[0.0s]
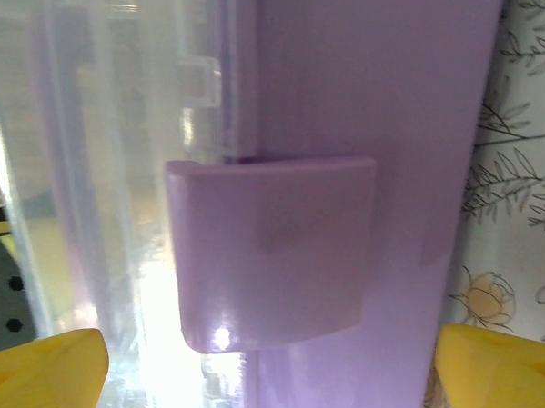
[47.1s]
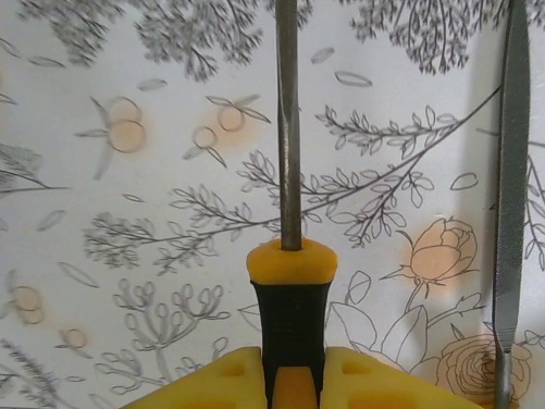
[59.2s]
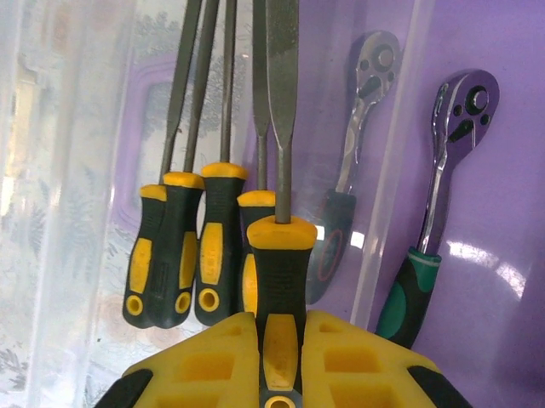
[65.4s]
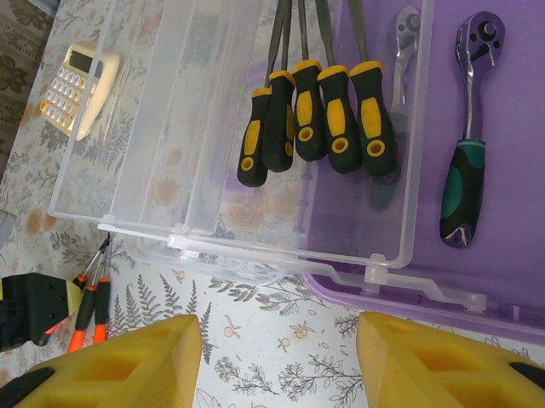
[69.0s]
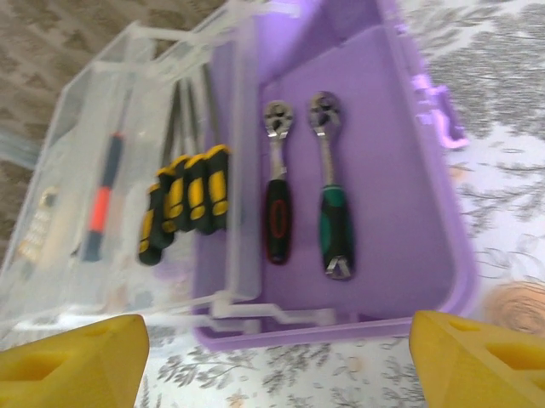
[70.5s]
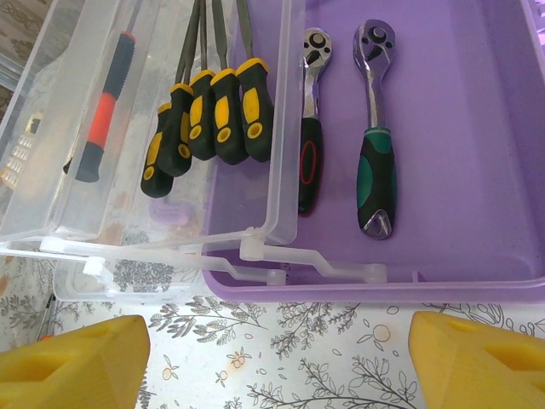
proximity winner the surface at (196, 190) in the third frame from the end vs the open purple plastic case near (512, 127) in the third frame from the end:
The surface at (196, 190) in the third frame from the end.
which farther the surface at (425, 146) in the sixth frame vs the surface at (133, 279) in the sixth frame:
The surface at (133, 279) in the sixth frame.
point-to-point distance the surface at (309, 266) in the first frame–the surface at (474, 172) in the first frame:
2.8 inches.
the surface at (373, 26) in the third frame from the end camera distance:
10.8 inches.
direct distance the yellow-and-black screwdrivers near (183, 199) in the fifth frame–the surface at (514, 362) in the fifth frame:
7.2 inches.
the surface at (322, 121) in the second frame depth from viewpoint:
4.3 inches.
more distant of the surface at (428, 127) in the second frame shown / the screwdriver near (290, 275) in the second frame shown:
The surface at (428, 127) in the second frame shown.
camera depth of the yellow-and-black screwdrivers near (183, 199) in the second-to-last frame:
8.4 inches.
